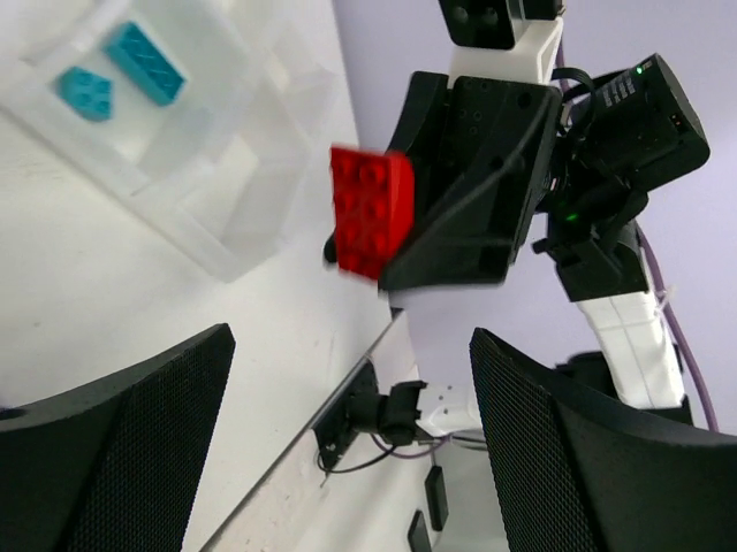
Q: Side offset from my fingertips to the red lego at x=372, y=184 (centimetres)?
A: Right: 0.7 centimeters
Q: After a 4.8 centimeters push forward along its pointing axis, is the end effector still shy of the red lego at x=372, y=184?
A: Yes
